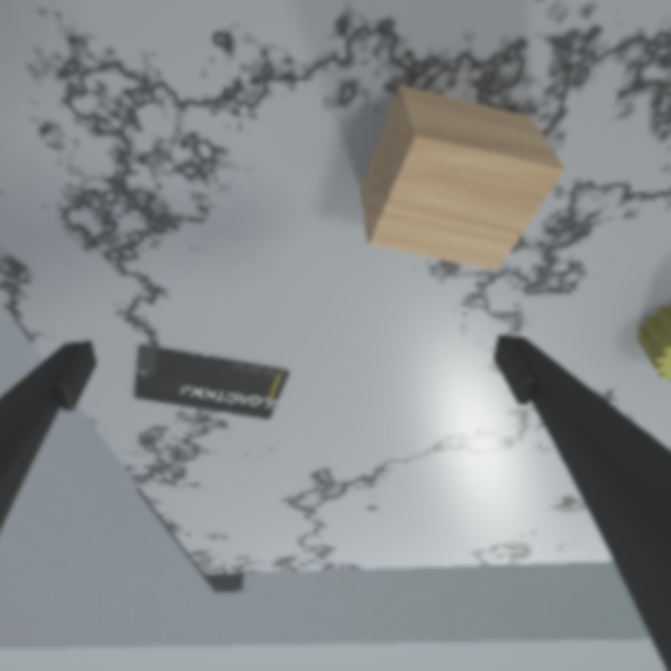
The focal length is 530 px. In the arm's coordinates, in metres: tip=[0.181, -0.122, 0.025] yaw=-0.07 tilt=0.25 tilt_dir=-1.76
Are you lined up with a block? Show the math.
Block: pixel (456, 179)
Going straight down, the gripper lands at: (300, 122)
Gap right in the picture ≈ 0.051 m
Gap up in the picture ≈ 0.000 m
Picture right, in the arm's axes = (cos(yaw), sin(yaw)) = (cos(-0.07), sin(-0.07)) = (0.998, -0.070)
Picture up, in the arm's axes = (-sin(yaw), cos(yaw)) = (0.070, 0.998)
Move = gap right * picture right + gap up * picture up = 0.051 * (0.998, -0.070) + 0.000 * (0.070, 0.998) = (0.051, -0.004) m
Target = tip + move = (0.181, -0.122) + (0.051, -0.004) = (0.232, -0.126) m
Distance to move = sqrt(0.051^2 + (-0.004)^2) = 0.051 m
Lined up (within 0.02 m)? 0.051 >= 0.02, so no
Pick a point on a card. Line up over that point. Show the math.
Card: pixel (207, 382)
Going straight down, the gripper lands at: (300, 122)
Gap right in the picture ≈ -0.055 m
Gap up in the picture ≈ -0.166 m
Picture right, in the arm's axes = (cos(yaw), sin(yaw)) = (cos(-0.07), sin(-0.07)) = (0.998, -0.070)
Picture up, in the arm's axes = (-sin(yaw), cos(yaw)) = (0.070, 0.998)
Move = gap right * picture right + gap up * picture up = -0.055 * (0.998, -0.070) + (-0.166) * (0.070, 0.998) = (-0.067, -0.162) m
Target = tip + move = (0.181, -0.122) + (-0.067, -0.162) = (0.114, -0.284) m
Distance to move = sqrt((-0.067)^2 + (-0.162)^2) = 0.175 m
Lined up before the move (within 0.02 m)? 0.175 >= 0.02, so no
